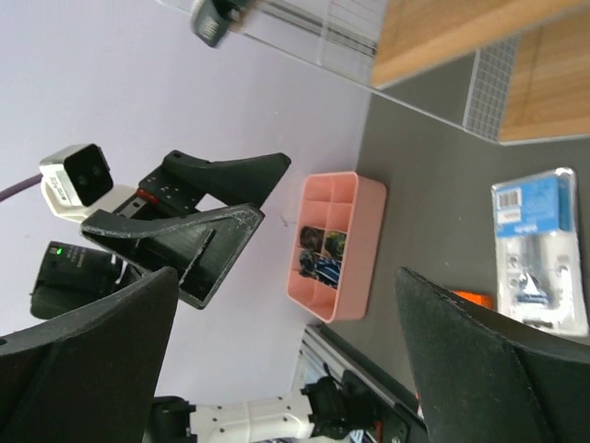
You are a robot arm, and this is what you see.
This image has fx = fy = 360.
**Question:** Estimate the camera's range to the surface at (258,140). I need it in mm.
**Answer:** roughly 841 mm

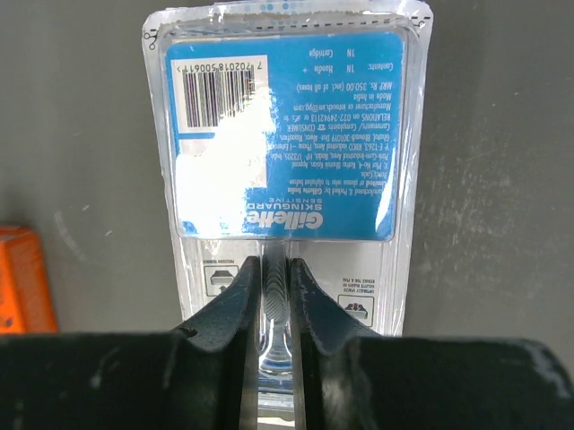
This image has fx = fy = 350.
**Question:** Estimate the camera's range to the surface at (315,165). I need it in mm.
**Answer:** roughly 121 mm

